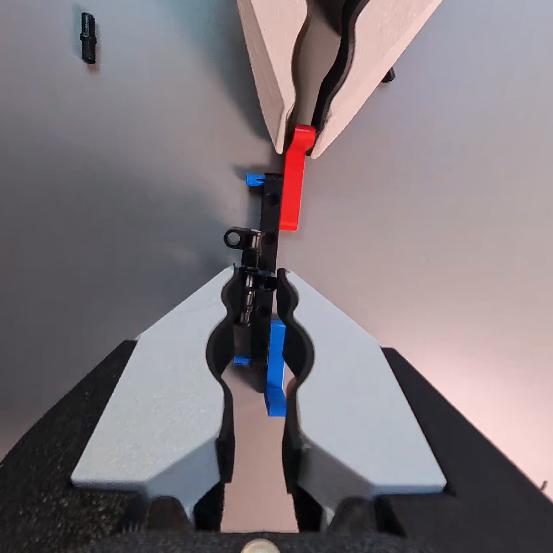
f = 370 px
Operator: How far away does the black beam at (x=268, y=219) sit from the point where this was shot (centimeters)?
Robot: approximately 16.1 centimetres
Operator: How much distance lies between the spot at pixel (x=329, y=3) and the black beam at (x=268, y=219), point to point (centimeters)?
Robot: approximately 9.1 centimetres
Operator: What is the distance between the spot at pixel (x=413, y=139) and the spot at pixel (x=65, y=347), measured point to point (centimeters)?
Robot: approximately 18.3 centimetres
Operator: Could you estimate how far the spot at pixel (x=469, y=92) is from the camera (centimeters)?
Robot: approximately 17.5 centimetres
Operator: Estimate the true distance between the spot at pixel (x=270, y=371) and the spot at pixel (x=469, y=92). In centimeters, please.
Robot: approximately 15.4 centimetres
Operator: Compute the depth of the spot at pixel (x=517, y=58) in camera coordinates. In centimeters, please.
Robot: approximately 17.6 centimetres
